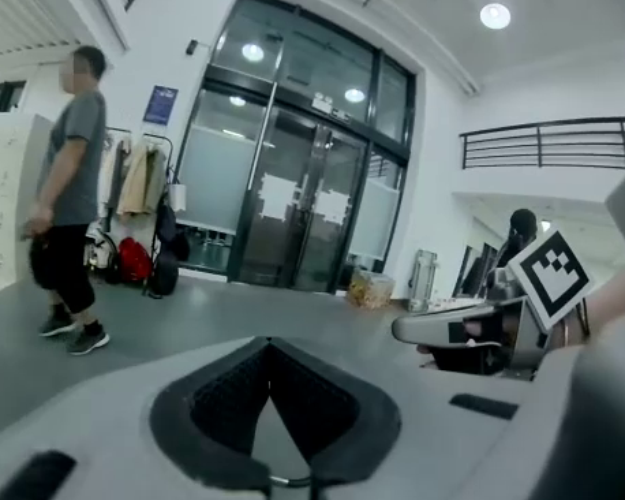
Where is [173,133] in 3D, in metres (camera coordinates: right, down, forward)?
(-1.456, -1.281, 1.700)

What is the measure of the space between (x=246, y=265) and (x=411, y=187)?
10.303 feet

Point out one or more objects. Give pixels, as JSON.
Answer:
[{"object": "person", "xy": [74, 202]}]

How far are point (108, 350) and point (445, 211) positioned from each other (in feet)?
17.306

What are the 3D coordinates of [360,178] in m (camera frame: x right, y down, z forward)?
(0.812, -1.149, 3.278)

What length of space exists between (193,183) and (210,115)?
958 millimetres

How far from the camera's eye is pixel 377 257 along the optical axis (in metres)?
3.866

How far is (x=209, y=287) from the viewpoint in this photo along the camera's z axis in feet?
7.492

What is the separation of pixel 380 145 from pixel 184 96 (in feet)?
10.021

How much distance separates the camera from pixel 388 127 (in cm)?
347.8

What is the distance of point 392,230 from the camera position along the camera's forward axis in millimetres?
3824

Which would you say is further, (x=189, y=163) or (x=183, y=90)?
(x=189, y=163)

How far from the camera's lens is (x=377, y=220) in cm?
367.5

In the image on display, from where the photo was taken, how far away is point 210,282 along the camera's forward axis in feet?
7.979

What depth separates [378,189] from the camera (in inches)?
140.35

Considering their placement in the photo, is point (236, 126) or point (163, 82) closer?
point (163, 82)

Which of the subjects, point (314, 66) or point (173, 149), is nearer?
point (173, 149)

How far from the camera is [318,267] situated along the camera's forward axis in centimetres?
329.1
